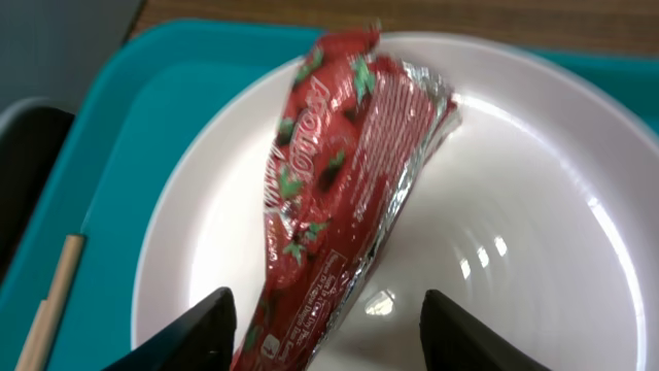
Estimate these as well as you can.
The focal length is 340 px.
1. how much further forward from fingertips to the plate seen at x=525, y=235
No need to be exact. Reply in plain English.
The approach-axis offset between the TCP and the plate seen at x=525, y=235 is 0.02 m.
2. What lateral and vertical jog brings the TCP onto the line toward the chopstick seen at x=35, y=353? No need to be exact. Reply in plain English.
In the plane normal to the approach direction, the tool must move to align with the chopstick seen at x=35, y=353 by 0.14 m to the left and 0.06 m down.
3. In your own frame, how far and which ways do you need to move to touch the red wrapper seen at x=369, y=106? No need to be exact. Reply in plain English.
For the jaws to reach the red wrapper seen at x=369, y=106, they need to travel 0.01 m to the right, 0.05 m up and 0.04 m forward.
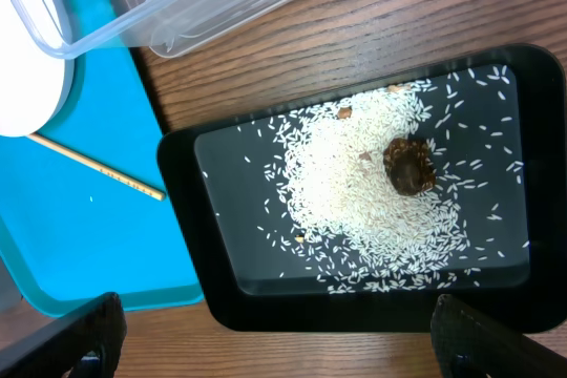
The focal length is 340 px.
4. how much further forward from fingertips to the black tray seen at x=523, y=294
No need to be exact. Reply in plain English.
The approach-axis offset between the TCP and the black tray seen at x=523, y=294 is 0.12 m.
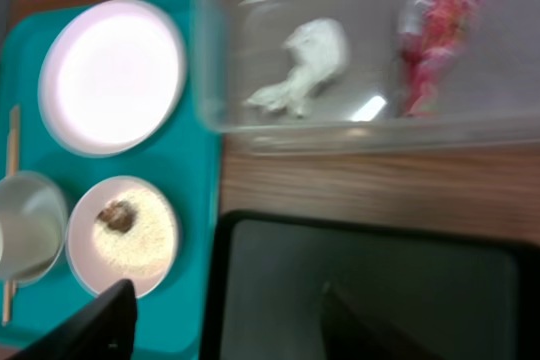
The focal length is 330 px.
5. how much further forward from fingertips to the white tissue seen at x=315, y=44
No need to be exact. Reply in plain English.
The approach-axis offset between the TCP and the white tissue seen at x=315, y=44 is 0.25 m.
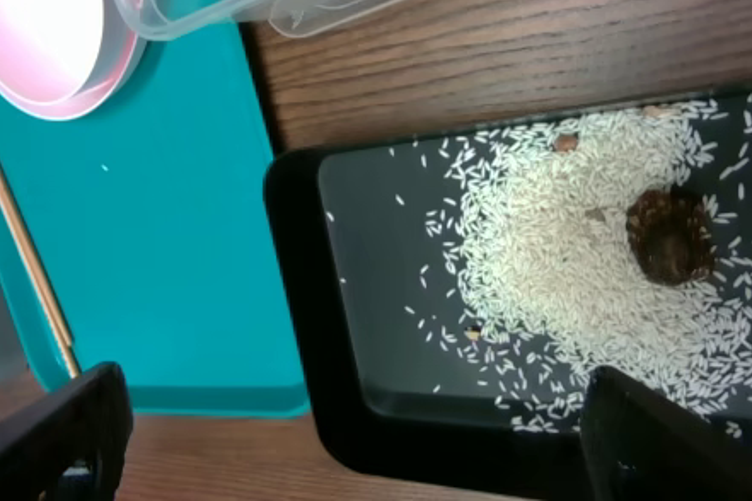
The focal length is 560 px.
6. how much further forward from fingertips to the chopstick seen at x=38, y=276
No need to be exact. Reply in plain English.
The approach-axis offset between the TCP and the chopstick seen at x=38, y=276 is 0.31 m.
